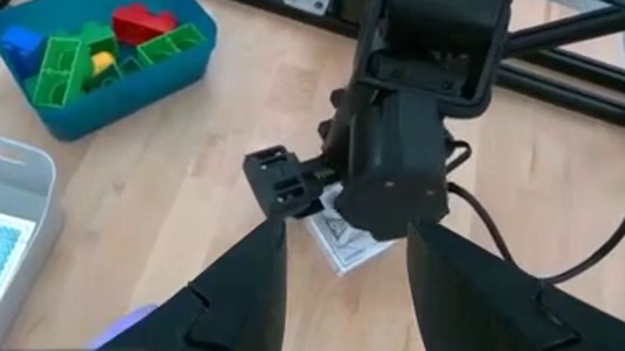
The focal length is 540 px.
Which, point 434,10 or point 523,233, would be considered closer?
point 434,10

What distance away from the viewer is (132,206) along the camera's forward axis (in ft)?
1.576

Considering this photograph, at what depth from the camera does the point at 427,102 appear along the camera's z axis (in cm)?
29.8

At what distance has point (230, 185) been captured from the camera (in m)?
0.509

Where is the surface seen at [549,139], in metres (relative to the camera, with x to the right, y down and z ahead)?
(0.269, -0.042, 0.613)

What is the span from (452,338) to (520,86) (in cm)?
60.5

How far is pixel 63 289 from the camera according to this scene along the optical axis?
0.436 meters

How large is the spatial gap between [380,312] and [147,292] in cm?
20.2

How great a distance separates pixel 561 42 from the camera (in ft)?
1.845

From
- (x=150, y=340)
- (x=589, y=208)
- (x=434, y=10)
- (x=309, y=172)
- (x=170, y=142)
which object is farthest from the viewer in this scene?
(x=589, y=208)

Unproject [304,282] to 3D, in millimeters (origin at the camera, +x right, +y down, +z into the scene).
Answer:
(-8, 94, 480)

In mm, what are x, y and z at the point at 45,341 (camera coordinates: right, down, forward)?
(-209, 130, 417)

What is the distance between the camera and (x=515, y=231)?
0.548 m

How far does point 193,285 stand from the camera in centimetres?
7.6

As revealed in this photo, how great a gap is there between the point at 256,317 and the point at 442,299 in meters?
0.033

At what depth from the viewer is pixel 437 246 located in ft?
0.298

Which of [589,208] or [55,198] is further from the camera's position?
[589,208]

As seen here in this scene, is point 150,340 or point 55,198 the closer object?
point 150,340

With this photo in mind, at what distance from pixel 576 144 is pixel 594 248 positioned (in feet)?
0.415

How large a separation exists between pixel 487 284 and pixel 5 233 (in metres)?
0.423

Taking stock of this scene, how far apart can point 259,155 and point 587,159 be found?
404 millimetres

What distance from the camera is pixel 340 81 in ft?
1.947

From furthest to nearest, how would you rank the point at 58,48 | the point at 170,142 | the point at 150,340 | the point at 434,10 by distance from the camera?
the point at 170,142, the point at 58,48, the point at 434,10, the point at 150,340
